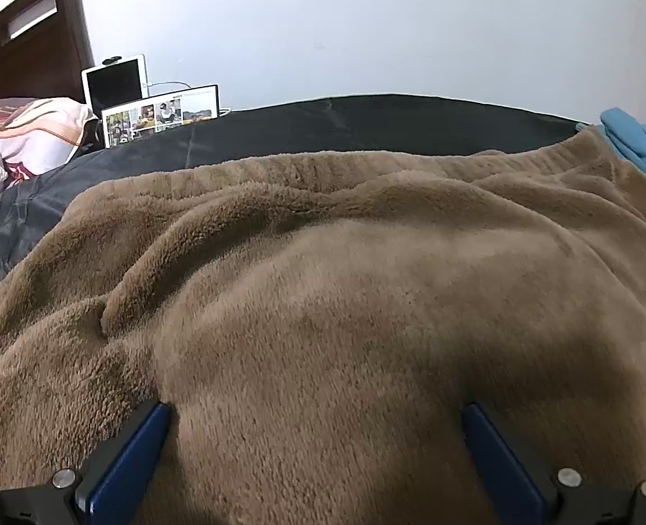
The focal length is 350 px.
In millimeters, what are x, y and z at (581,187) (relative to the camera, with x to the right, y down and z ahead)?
(157, -52, 167)

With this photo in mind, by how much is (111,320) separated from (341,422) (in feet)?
0.285

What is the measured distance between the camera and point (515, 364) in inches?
3.78

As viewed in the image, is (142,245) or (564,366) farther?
(142,245)

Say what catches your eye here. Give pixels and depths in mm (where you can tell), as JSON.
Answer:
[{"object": "plain white wall", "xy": [379, 16], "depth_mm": 715}, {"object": "white tablet", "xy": [115, 86], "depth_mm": 674}, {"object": "dark sheet", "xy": [300, 124], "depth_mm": 312}, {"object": "dark wooden headboard", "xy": [7, 62]}]

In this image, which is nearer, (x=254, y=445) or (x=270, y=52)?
(x=254, y=445)

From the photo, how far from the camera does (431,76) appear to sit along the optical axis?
2.663ft

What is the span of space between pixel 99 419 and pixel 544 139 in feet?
1.502

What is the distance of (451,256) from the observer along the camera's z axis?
0.124 metres

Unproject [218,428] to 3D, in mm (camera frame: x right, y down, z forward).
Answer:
(-30, 46, 87)

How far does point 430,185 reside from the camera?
14.0 centimetres

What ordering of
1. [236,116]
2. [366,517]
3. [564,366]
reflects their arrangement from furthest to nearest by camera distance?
1. [236,116]
2. [564,366]
3. [366,517]

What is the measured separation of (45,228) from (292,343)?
0.255 metres

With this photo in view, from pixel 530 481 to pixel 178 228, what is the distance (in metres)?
0.138

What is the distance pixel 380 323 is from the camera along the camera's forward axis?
0.105 meters

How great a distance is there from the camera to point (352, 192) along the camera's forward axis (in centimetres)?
14.6

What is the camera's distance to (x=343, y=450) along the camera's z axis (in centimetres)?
8.2

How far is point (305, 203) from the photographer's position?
0.457ft
